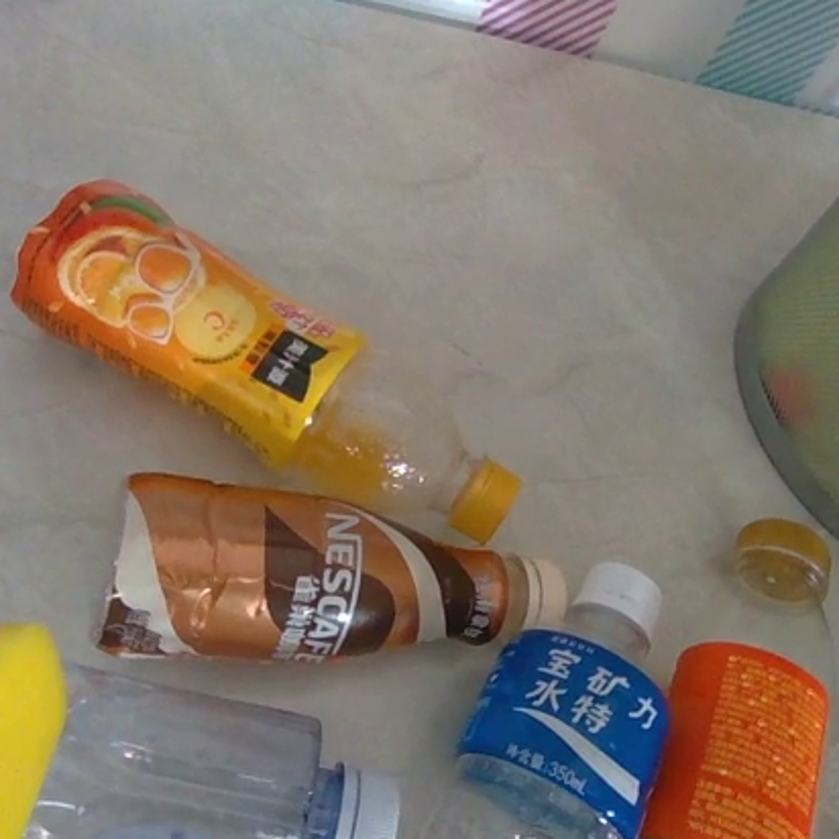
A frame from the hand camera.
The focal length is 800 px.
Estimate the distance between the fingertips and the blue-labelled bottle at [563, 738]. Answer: 0.172 metres.
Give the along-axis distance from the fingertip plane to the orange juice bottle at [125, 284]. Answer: 0.202 metres.
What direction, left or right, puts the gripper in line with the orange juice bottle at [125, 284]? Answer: Left.
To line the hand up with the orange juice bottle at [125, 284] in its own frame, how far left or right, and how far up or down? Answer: Left by 0.119 metres; down by 0.028 metres.
